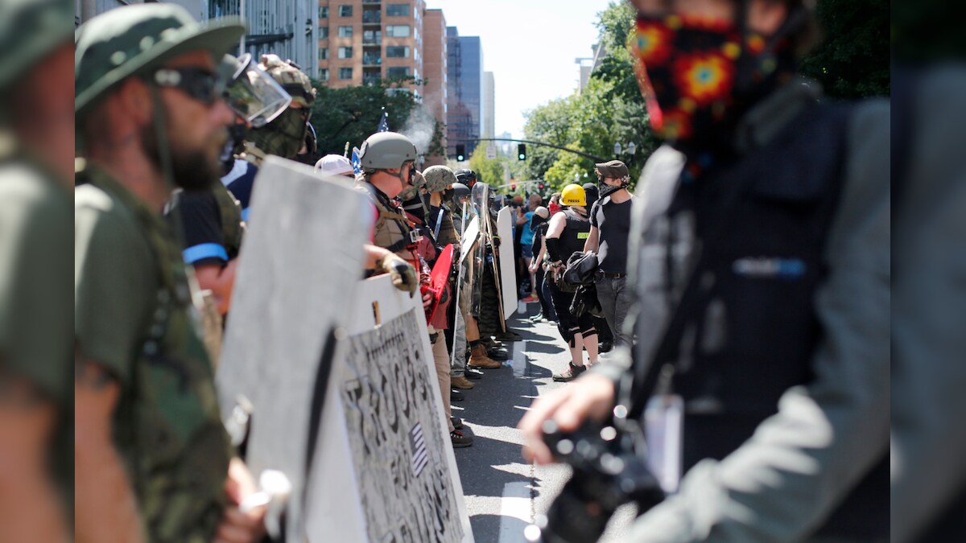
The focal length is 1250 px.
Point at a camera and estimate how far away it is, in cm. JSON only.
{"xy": [595, 482], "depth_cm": 157.9}
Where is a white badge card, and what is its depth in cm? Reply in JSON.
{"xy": [665, 438], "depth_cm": 155.9}
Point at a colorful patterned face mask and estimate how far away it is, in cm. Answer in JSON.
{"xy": [699, 72], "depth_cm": 153.9}
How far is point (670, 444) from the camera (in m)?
1.551
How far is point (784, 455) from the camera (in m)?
1.391
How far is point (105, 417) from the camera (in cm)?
140.2
